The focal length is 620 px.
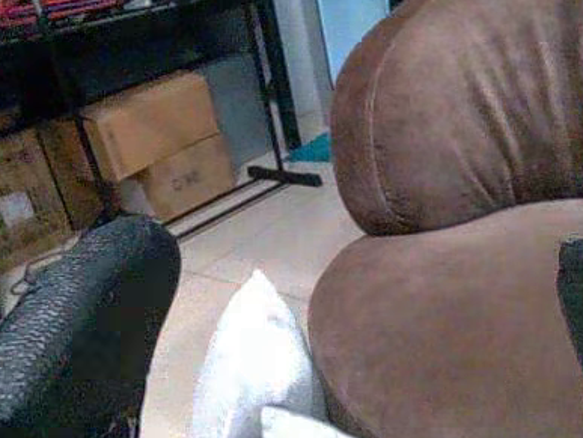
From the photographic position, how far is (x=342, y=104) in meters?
0.802

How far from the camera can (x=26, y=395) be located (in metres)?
0.061

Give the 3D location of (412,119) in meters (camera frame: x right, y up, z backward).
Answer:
(0.154, 0.126, -0.777)

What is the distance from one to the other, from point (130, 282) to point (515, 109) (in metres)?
0.806

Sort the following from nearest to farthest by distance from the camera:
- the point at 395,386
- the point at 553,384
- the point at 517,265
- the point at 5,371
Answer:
1. the point at 5,371
2. the point at 553,384
3. the point at 395,386
4. the point at 517,265

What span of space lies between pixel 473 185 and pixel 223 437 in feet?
1.488

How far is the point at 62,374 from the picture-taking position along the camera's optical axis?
0.215 ft

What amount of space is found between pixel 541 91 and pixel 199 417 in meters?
0.593

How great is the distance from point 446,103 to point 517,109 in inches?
3.98

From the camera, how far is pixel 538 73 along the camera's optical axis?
2.617ft

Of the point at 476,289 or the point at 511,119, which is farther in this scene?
the point at 511,119

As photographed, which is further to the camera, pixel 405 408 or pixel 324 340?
pixel 324 340

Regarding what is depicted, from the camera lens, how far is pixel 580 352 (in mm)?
95

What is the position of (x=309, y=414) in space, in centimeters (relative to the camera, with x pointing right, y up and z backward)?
(1.8, -18.8, -59.3)

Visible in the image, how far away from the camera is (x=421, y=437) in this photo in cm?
51.0

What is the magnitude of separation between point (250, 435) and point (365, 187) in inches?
13.96

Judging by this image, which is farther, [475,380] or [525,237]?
[525,237]

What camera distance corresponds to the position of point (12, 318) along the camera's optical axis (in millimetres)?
70

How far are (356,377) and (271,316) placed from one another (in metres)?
0.151

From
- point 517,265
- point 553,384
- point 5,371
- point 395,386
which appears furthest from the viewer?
point 517,265

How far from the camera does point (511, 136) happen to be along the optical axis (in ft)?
2.658

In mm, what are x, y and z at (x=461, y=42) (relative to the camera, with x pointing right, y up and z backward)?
(225, 232, -797)

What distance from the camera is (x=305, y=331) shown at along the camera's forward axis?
4.322 ft
